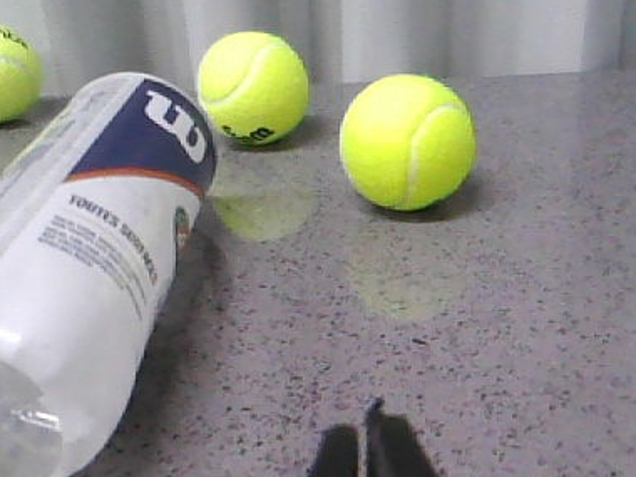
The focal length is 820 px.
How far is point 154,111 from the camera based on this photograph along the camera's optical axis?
14.17 inches

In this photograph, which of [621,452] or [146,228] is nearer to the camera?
[621,452]

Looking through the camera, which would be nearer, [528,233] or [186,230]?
[186,230]

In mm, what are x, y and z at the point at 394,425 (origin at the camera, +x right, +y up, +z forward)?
(10, -25, 111)

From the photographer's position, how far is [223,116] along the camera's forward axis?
0.492 meters

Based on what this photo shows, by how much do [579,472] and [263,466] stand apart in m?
0.096

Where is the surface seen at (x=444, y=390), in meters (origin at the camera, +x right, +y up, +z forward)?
(0.044, -0.053, 0.282)

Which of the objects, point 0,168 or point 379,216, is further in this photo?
point 0,168

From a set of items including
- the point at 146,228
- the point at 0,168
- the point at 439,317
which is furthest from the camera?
the point at 0,168

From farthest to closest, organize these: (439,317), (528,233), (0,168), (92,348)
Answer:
(0,168) > (528,233) > (439,317) > (92,348)

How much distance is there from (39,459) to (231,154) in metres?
0.292

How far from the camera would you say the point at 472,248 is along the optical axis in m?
0.377

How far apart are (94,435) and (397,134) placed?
0.671 feet

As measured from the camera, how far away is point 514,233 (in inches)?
15.32

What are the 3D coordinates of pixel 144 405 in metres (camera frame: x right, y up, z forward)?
(-0.060, -0.058, 0.286)

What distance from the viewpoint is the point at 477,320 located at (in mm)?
322

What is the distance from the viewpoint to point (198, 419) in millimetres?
278

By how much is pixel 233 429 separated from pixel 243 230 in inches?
5.95

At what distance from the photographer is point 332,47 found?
63.7 cm

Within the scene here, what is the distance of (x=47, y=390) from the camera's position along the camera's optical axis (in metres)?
0.223

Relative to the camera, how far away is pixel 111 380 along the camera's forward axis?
24.4cm

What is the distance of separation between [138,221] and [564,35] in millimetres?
440

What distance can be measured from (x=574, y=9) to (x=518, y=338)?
38.2 centimetres
